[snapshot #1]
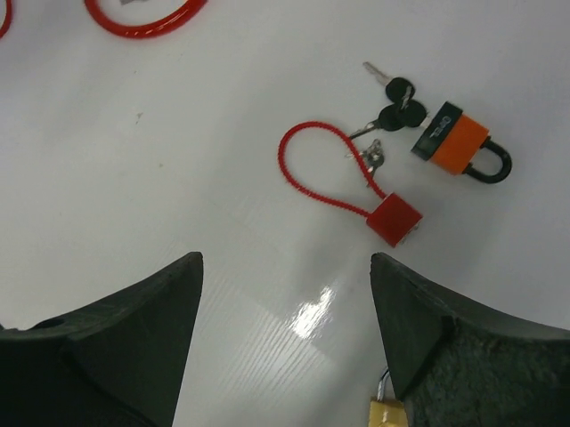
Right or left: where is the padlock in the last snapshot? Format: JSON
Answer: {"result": "right"}
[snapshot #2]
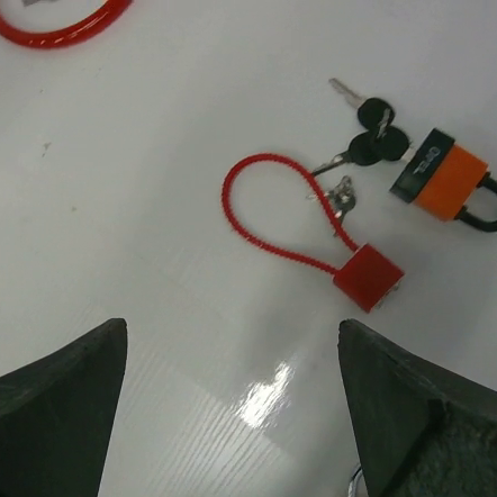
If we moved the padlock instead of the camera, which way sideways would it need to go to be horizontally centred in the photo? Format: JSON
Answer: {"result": "left"}
